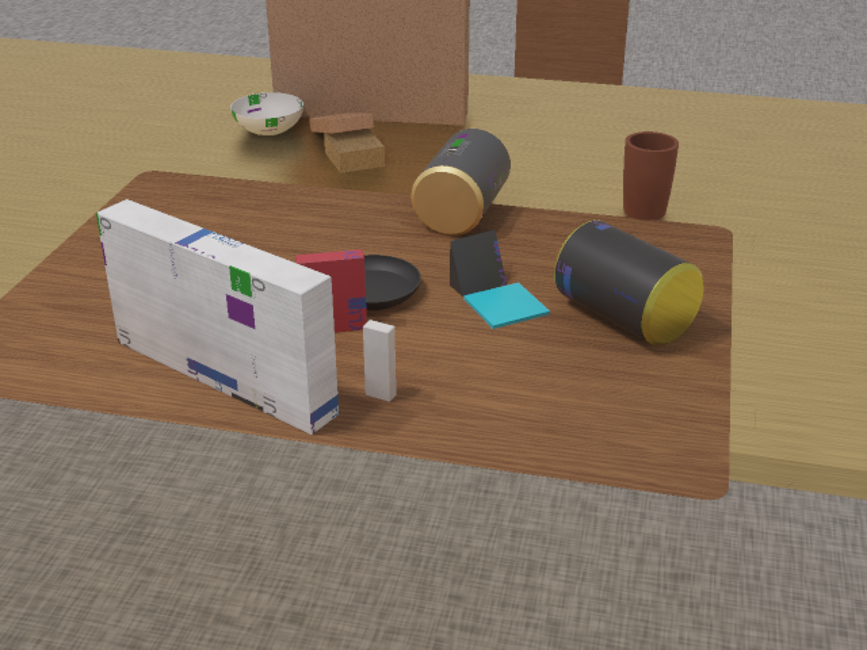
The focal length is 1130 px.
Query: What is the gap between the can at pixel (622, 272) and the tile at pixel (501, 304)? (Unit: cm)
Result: 1.8
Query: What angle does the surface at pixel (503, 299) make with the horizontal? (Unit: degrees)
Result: 0
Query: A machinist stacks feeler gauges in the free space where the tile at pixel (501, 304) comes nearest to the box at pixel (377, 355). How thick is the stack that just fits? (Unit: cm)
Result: 12.7
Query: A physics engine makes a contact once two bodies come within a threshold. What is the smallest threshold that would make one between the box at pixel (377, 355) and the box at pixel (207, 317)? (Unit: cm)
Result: 3.2
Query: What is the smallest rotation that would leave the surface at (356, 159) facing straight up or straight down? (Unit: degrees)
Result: 90
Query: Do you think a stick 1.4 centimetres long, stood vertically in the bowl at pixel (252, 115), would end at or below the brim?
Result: Yes
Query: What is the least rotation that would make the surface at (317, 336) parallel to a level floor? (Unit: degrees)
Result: 90
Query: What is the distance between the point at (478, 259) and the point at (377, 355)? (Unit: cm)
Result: 20.1
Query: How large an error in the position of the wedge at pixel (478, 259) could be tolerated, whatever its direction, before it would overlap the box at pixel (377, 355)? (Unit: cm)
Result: 16.2
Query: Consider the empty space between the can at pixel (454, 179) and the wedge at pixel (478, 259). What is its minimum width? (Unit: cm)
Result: 6.5
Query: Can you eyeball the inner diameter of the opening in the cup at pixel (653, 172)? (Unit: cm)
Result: 4.4
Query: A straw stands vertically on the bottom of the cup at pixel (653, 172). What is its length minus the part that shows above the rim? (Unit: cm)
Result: 7.4
